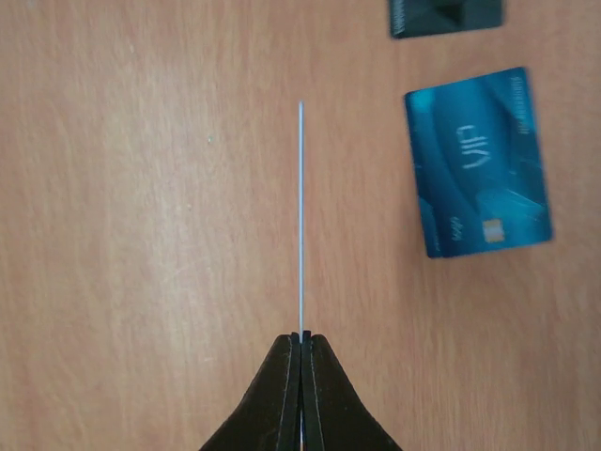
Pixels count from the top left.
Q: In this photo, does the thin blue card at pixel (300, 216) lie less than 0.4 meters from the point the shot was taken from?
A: yes
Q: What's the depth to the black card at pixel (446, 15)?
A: 0.176 meters
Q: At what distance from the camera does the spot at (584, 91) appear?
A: 0.169 meters
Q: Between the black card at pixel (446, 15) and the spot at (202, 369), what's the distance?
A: 0.233 meters
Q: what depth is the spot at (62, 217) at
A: 0.228 meters
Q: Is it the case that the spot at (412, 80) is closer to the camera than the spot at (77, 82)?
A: yes
